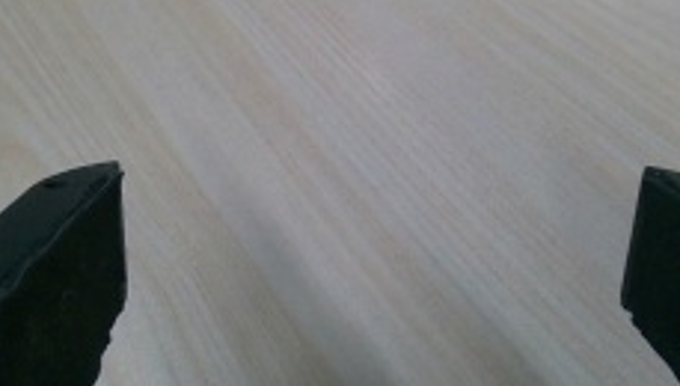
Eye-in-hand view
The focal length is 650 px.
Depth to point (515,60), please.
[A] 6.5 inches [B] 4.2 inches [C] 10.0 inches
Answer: [A] 6.5 inches
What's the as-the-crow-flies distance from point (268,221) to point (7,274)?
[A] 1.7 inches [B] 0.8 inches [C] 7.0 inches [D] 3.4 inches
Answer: [D] 3.4 inches
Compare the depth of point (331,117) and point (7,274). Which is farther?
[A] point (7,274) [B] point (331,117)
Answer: [B] point (331,117)
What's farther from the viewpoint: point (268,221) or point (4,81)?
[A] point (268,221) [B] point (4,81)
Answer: [B] point (4,81)
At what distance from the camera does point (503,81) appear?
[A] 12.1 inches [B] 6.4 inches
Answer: [B] 6.4 inches
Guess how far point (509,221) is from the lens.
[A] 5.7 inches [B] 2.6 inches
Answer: [A] 5.7 inches
